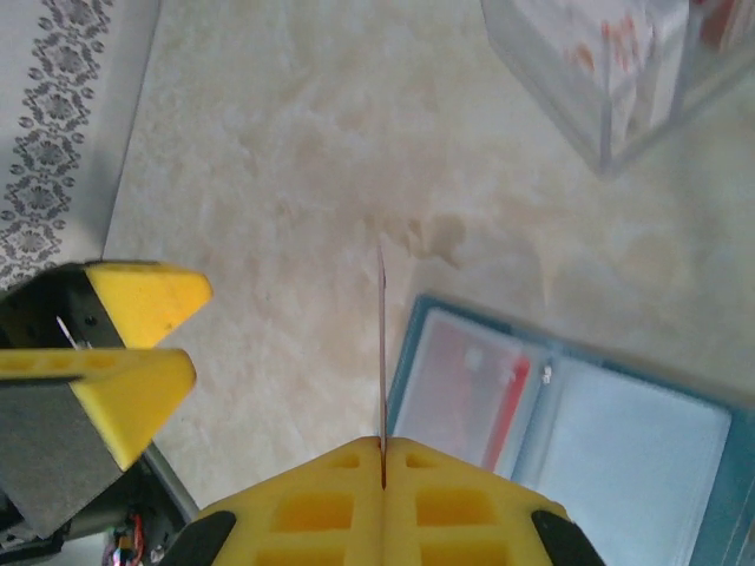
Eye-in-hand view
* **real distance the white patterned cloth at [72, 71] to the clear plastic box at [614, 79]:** 26.0 in
